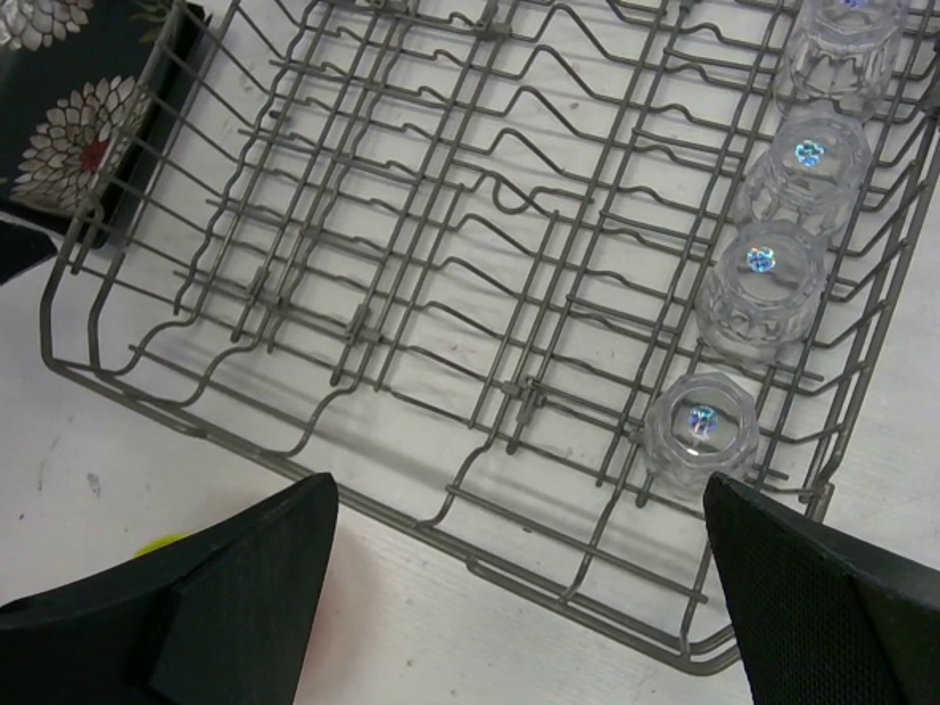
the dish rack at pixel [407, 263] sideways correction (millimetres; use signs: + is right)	-76
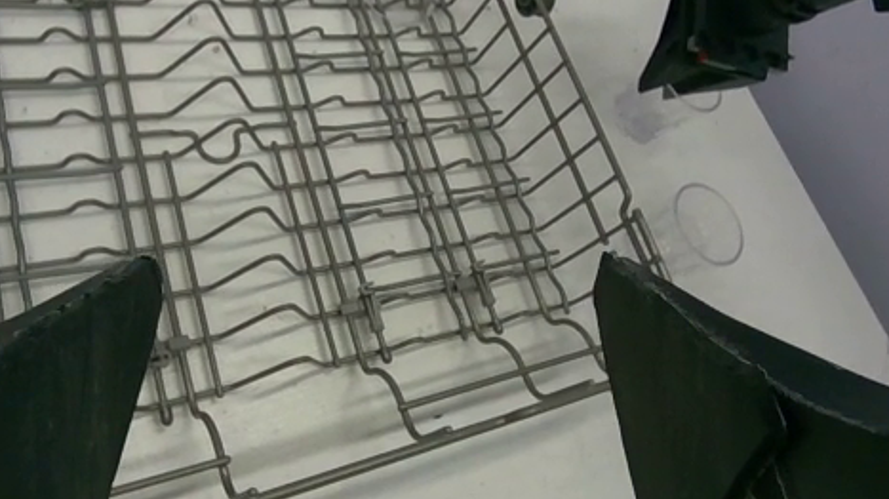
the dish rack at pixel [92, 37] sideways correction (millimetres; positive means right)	-190
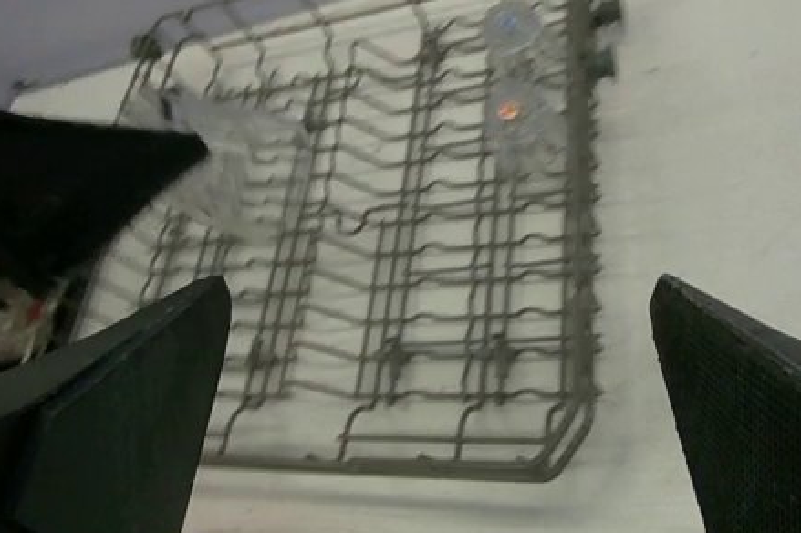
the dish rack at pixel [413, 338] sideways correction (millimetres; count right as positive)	-20
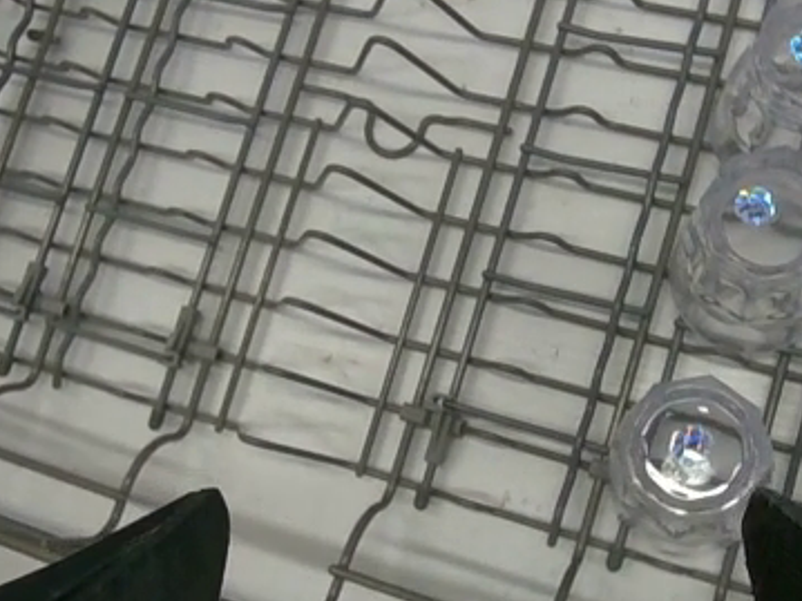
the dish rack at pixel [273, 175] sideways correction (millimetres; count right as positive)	-98
